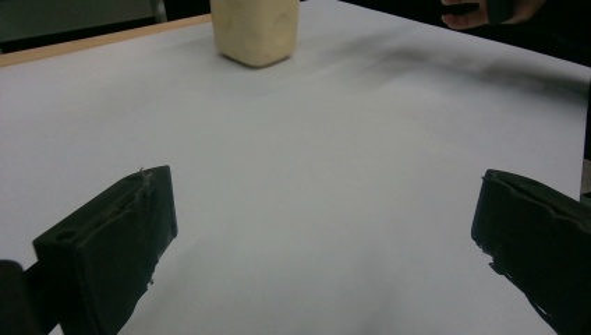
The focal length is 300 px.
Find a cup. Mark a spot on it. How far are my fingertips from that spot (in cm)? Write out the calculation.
Where the fingertips would meet: at (321, 187), depth ≈ 11.4 cm
Cup: at (255, 28), depth ≈ 32.6 cm
Ahead = object depth − fingertip depth = 32.6 − 11.4 = 21.2 cm
Right of the fingertips ≈ -5.3 cm
Down from the fingertips ≈ -15.8 cm
Straight-line distance = √(ahead² + right² + down²) = √(21.2² + (-5.3)² + (-15.8)²) = 27.0 cm
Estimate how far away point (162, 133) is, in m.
0.253
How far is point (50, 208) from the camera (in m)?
0.187
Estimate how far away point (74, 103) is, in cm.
27.6
